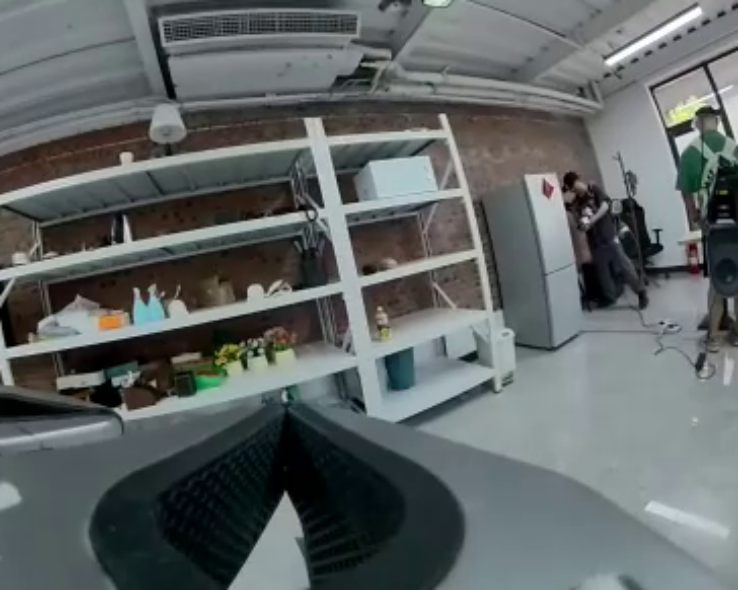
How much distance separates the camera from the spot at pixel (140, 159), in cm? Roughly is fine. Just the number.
158
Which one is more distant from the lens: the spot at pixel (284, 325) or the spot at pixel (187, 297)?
spot at pixel (284, 325)
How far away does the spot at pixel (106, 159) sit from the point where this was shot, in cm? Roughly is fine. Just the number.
146
